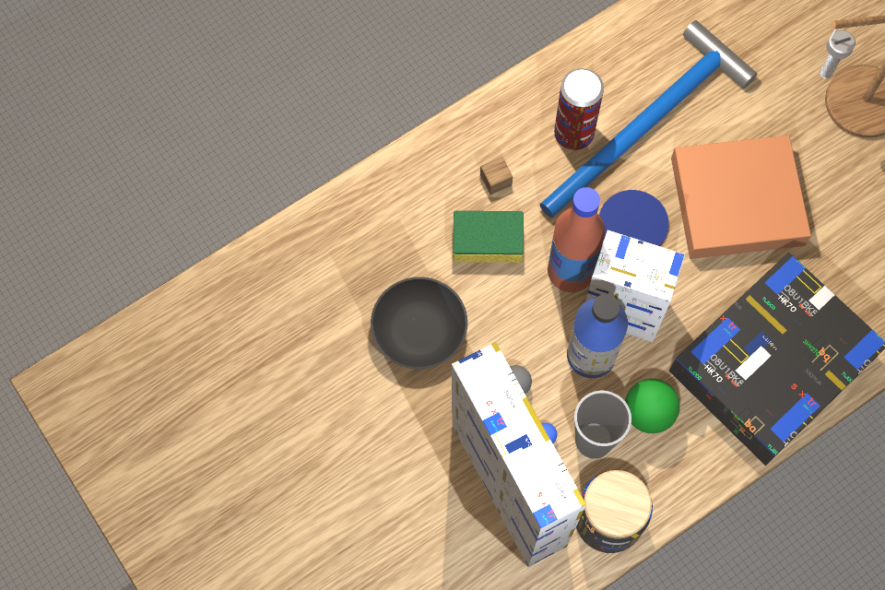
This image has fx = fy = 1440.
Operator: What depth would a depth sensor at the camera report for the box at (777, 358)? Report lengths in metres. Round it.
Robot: 1.7 meters
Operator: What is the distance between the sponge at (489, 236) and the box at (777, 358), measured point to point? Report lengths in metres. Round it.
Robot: 0.4 meters
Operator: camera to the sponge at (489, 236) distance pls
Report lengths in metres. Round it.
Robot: 1.8 meters
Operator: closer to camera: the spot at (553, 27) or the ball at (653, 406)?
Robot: the ball at (653, 406)
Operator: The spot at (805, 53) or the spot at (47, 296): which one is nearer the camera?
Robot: the spot at (805, 53)
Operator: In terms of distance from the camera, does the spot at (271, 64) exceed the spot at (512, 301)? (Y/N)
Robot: Y
